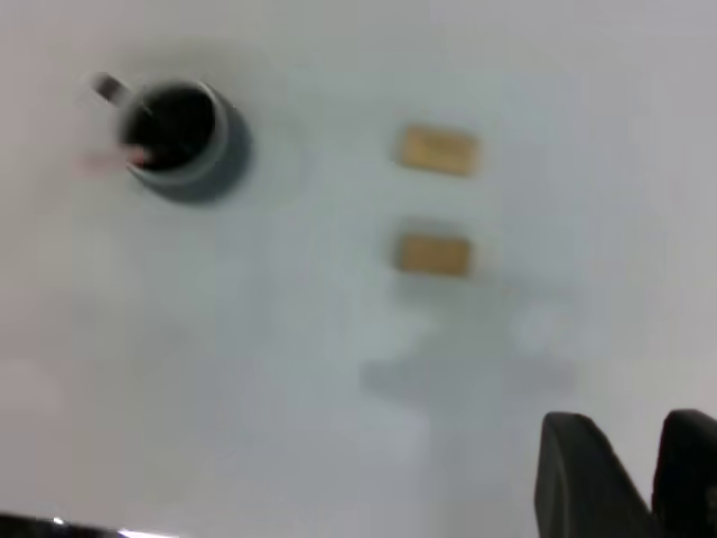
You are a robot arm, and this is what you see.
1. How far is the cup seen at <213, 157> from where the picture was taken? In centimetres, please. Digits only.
51.3
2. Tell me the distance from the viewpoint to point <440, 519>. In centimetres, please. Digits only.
55.6
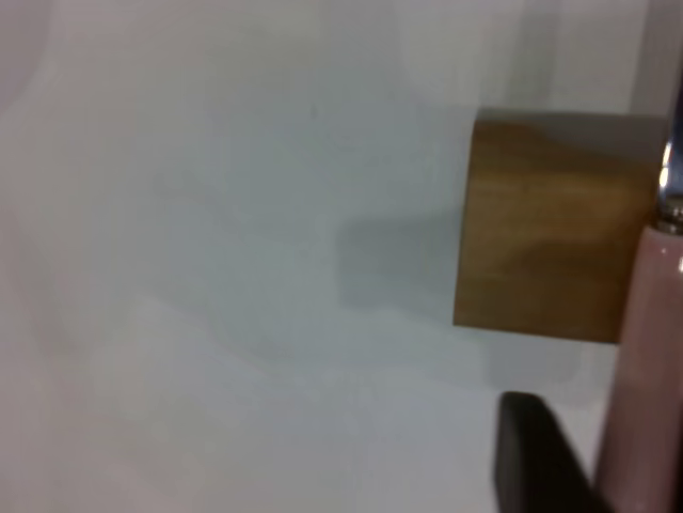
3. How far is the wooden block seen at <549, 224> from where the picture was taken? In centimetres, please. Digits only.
12.0
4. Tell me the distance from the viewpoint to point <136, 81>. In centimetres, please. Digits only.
15.8
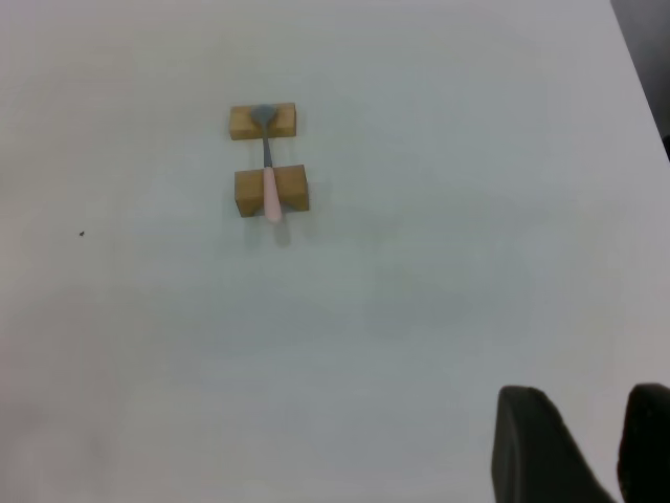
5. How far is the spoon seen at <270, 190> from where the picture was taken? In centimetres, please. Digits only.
54.7
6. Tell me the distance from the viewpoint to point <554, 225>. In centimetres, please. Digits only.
55.5
